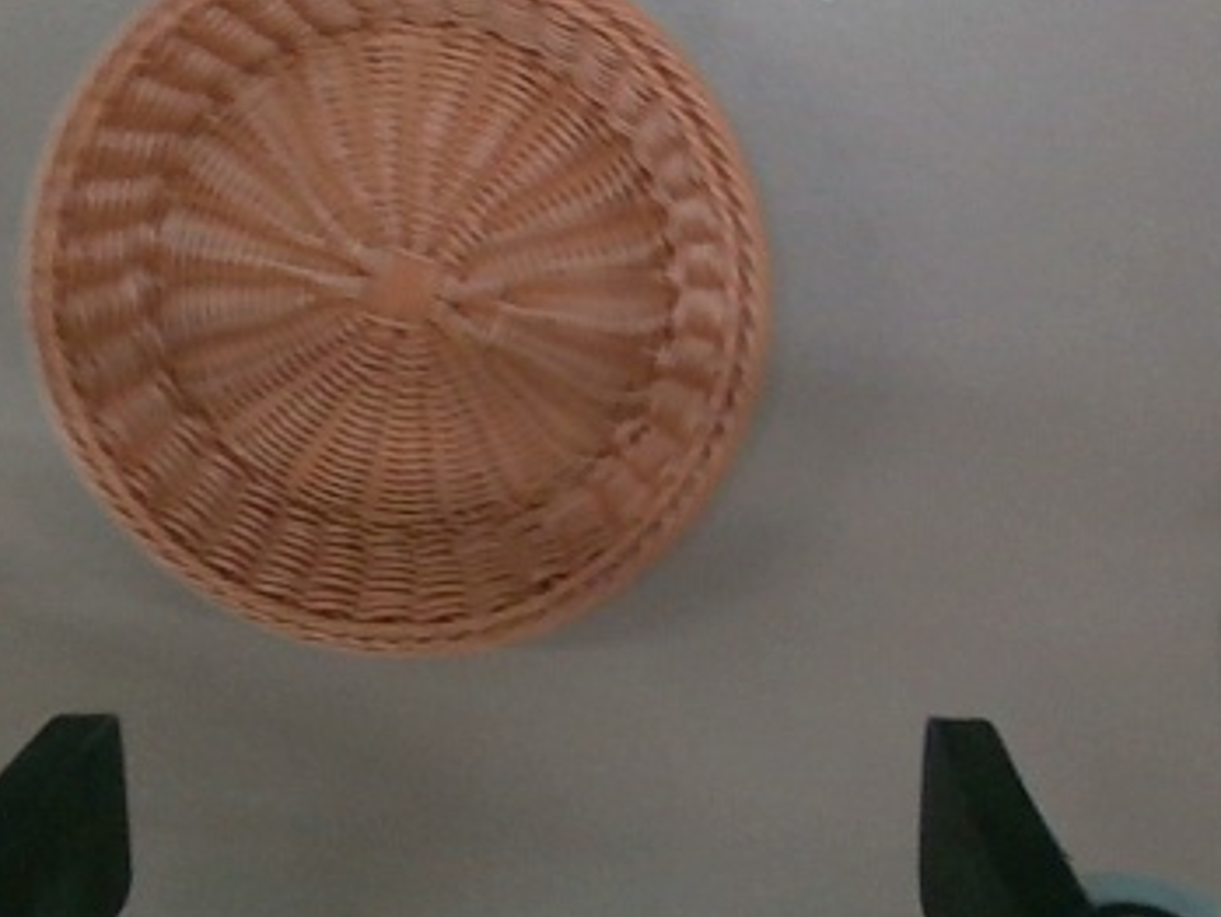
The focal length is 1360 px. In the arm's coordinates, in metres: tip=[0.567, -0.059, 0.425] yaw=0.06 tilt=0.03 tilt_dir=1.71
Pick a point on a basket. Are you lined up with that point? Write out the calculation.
Basket: at (404, 288)
Spot straight below the gripper: (604, 294)
Gap right in the picture ≈ -0.085 m
Gap up in the picture ≈ 0.003 m
Picture right, in the arm's axes = (cos(yaw), sin(yaw)) = (cos(0.06), sin(0.06)) = (0.998, 0.060)
Picture up, in the arm's axes = (-sin(yaw), cos(yaw)) = (-0.060, 0.998)
Move = gap right * picture right + gap up * picture up = -0.085 * (0.998, 0.060) + 0.003 * (-0.060, 0.998) = (-0.085, -0.002) m
Target = tip + move = (0.567, -0.059) + (-0.085, -0.002) = (0.482, -0.061) m
Length of the move = sqrt((-0.085)^2 + (-0.002)^2) = 0.085 m
Lined up (within 0.02 m)? 0.085 >= 0.02, so no
